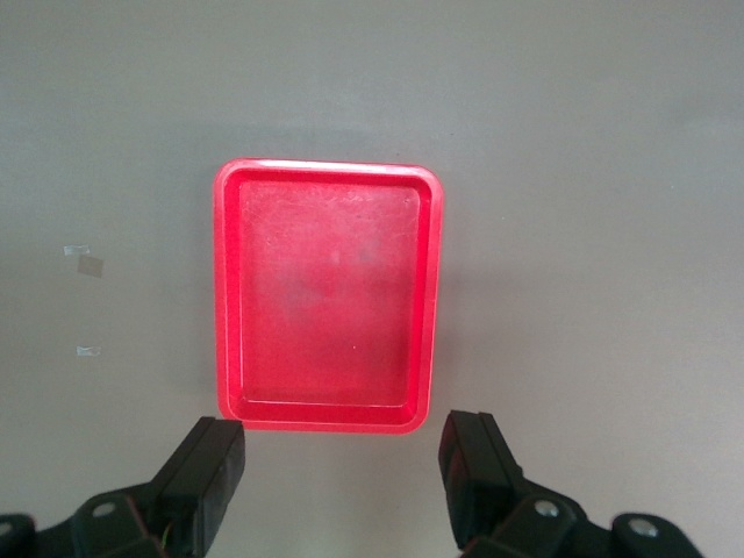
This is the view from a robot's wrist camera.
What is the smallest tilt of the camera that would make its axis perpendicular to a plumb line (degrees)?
80 degrees.
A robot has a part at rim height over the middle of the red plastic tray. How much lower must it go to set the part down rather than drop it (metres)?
0.026m.
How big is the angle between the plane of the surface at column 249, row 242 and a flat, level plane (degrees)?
0 degrees.
